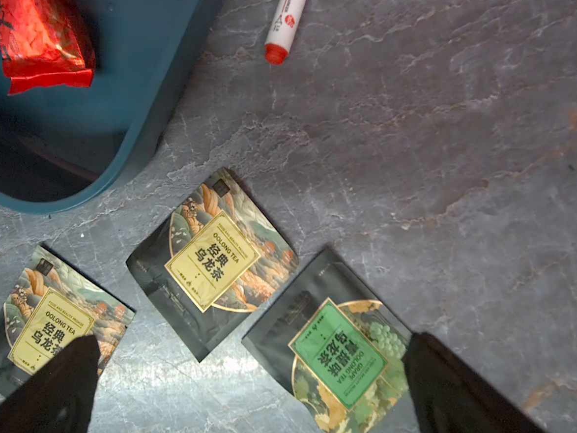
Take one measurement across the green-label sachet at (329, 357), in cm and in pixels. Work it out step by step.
Physical span ≈ 7.8 cm
Edge pixels: (292, 393), (385, 305)
Span in the image = √((385 - 292)² + (393 - 305)²) = 128 px
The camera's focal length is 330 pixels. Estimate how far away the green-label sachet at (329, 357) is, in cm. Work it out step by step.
Distance from the camera = focal length × physical span / span in the image = 330 × 7.8 / 128 = 20.1 cm
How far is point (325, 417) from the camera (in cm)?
20.4
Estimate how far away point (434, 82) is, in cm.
21.6
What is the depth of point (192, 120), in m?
0.225
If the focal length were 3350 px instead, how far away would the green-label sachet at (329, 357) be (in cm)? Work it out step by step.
Distance from the camera = focal length × physical span / span in the image = 3350 × 7.8 / 128 = 204.1 cm
